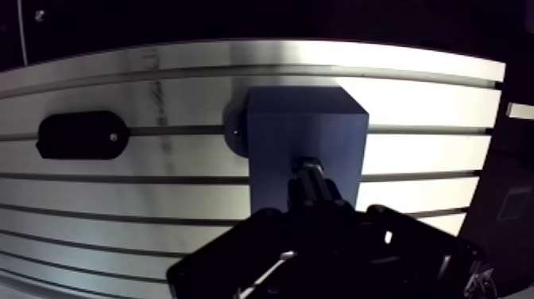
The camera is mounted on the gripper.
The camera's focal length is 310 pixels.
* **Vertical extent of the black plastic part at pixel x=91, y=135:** 0.02 m
